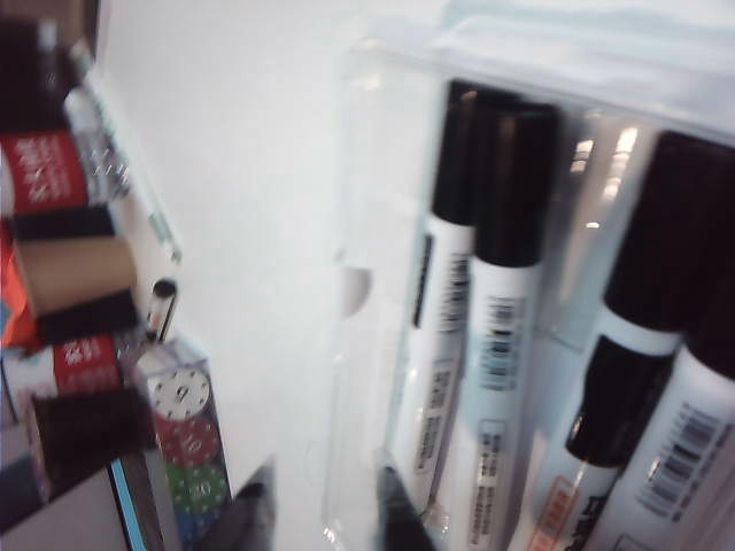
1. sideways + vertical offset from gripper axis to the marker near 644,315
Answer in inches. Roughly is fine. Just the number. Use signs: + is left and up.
(-2, 1)
